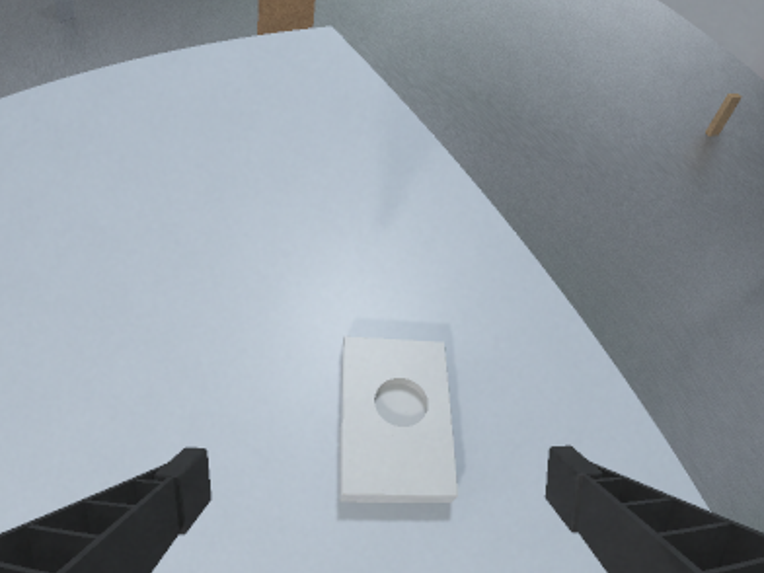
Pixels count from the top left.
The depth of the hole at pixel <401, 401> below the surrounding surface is 0.7 cm.
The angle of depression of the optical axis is 51°.
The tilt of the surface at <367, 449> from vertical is 90°.
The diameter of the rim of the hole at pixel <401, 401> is 3.3 cm.
